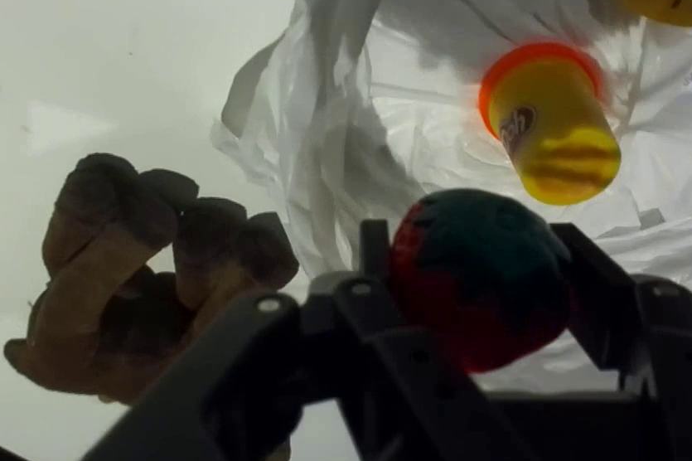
the yellow cup @ (540, 87) length estimate = 69mm
width of the yellow cup @ (540, 87) = 41mm
camera range to the yellow cup @ (540, 87) = 244mm
